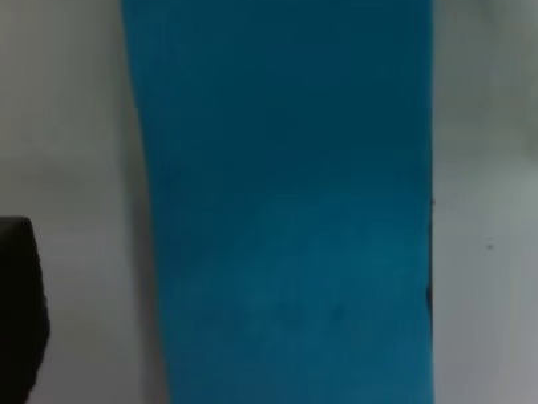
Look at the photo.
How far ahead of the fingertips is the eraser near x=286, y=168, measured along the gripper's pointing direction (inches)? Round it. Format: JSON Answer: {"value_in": 1}
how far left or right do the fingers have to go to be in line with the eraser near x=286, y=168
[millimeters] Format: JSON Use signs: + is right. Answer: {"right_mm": -15}
